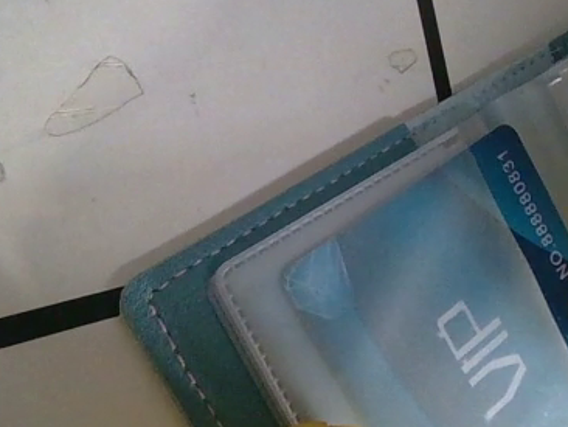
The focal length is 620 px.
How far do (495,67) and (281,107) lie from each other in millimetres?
51

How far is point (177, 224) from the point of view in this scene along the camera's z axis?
0.307ft

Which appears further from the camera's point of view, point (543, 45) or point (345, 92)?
point (543, 45)

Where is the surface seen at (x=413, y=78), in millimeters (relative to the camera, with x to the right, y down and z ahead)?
(25, -25, 116)

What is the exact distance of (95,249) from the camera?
0.290 feet

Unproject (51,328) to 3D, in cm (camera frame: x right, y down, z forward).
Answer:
(-3.2, 1.6, 8.5)

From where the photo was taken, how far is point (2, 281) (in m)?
0.083

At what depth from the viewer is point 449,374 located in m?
0.100

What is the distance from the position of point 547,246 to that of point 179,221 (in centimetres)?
6.8

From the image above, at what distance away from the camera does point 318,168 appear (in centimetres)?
10.5

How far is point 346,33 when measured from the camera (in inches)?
4.33

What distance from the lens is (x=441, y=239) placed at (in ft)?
0.339

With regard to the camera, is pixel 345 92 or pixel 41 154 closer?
pixel 41 154

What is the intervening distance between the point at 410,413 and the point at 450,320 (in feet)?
0.055

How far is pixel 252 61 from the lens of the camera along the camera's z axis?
10.1cm

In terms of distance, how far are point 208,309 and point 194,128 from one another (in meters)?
0.028

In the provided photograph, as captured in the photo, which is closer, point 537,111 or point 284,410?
point 284,410

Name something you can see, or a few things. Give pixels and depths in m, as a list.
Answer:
- blue card [502, 357]: 0.104 m
- holder [179, 325]: 0.090 m
